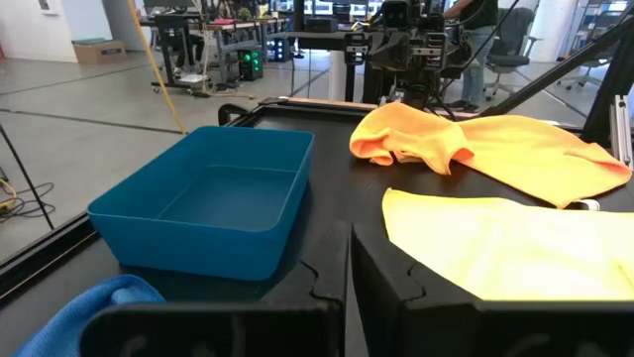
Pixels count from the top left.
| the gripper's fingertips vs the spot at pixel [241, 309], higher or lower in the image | higher |
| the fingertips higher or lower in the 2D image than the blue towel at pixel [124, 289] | higher |
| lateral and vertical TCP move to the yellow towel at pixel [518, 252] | 8.4 inches right, then 5.6 inches down |
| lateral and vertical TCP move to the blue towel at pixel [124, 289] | 7.1 inches left, then 5.0 inches down |
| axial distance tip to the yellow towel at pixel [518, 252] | 8.5 inches |
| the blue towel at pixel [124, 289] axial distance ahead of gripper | 5.2 inches |
